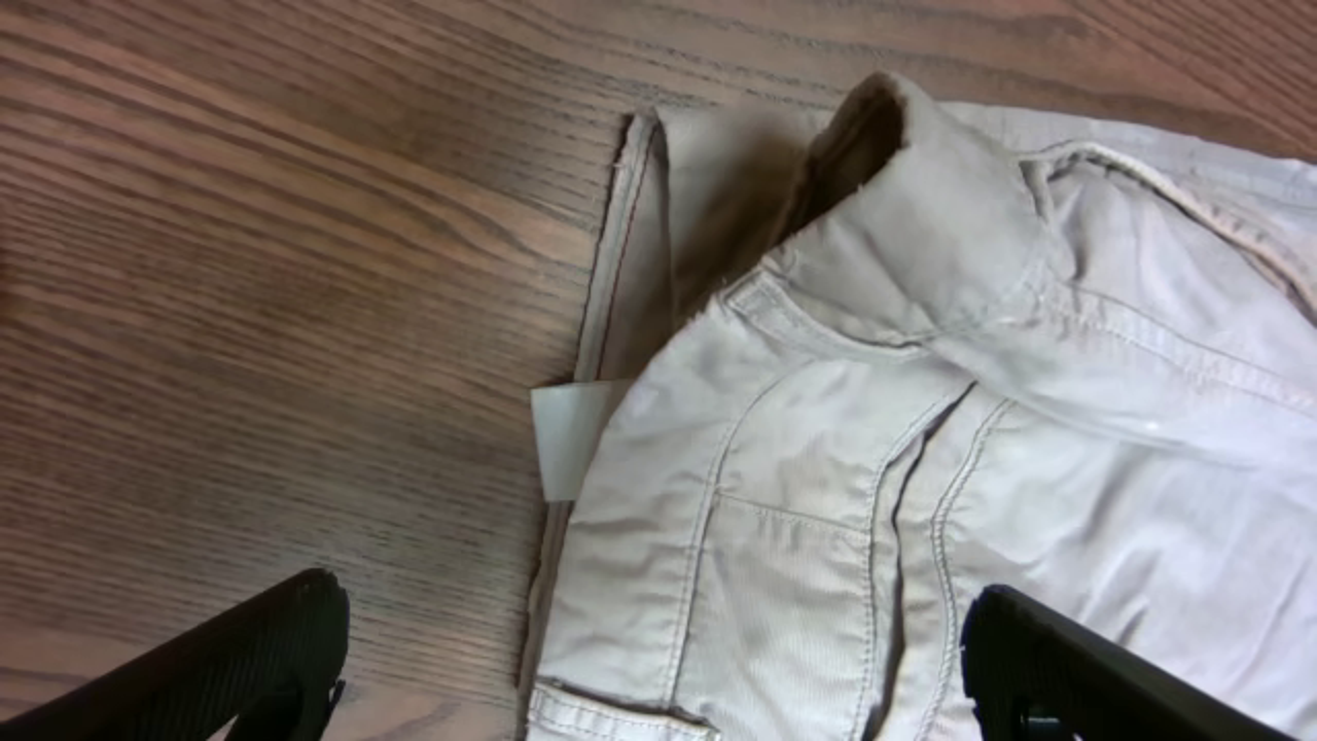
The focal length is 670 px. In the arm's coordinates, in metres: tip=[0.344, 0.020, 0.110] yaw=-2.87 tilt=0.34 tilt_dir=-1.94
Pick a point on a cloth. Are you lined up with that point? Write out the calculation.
Cloth: pixel (885, 484)
Where the gripper would land: (577, 411)
Offset right in the picture ≈ 0.103 m
Offset up in the picture ≈ -0.028 m
Picture right, in the arm's axes = (cos(yaw), sin(yaw)) = (cos(-2.87), sin(-2.87)) = (-0.963, -0.268)
Picture up, in the arm's axes = (-sin(yaw), cos(yaw)) = (0.268, -0.963)
Move = offset right × picture right + offset up × picture up = 0.103 × (-0.963, -0.268) + (-0.028) × (0.268, -0.963) = (-0.107, -0.001) m
Goal = tip + move = (0.344, 0.020) + (-0.107, -0.001) = (0.237, 0.019) m
Length of the move = √((-0.107)² + (-0.001)²) = 0.107 m
Lined up (within 0.02 m)? 0.107 ≥ 0.02, so no
